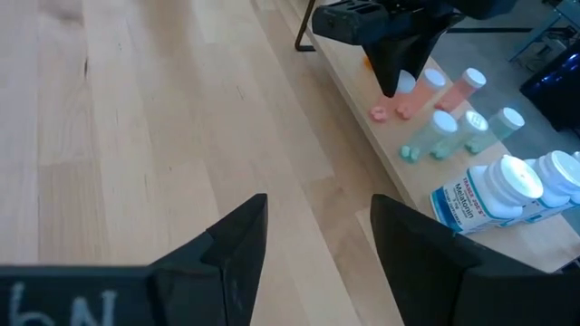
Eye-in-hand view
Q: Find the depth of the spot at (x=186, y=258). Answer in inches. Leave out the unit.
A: 2.5
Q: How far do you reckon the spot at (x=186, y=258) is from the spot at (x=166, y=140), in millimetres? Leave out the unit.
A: 272
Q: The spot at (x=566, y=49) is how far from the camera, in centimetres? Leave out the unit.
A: 219.4
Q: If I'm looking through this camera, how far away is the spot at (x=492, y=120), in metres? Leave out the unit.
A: 0.336
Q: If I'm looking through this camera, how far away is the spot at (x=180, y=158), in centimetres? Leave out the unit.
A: 30.4
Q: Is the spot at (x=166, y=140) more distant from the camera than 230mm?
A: yes
